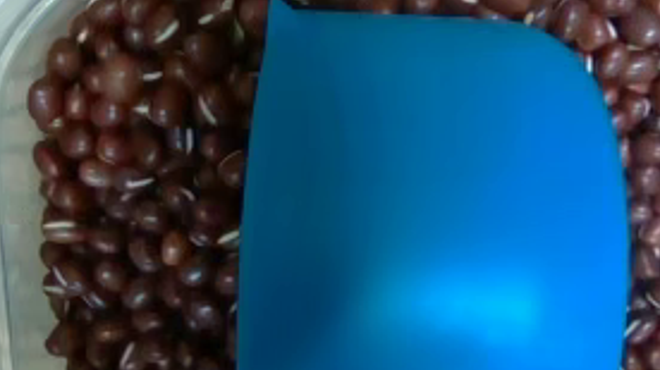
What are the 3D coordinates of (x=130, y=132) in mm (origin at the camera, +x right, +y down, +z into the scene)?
(-35, -9, 136)

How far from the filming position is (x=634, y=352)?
166mm

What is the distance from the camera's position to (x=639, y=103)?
15.5cm

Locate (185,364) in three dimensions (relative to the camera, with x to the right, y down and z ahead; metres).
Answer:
(-0.028, 0.034, 0.144)

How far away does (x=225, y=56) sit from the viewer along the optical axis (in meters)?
0.133

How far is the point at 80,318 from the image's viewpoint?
5.56 inches

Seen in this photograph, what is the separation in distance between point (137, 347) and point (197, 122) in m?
0.044

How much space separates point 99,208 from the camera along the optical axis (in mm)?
140

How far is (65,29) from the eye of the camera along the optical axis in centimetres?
13.4

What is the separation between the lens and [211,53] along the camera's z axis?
5.20 inches

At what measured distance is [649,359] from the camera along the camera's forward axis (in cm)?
16.5

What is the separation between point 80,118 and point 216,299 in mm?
41

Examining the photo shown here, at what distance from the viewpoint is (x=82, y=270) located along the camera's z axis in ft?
0.453

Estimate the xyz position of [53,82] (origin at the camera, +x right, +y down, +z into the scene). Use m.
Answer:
(-0.048, -0.018, 0.133)
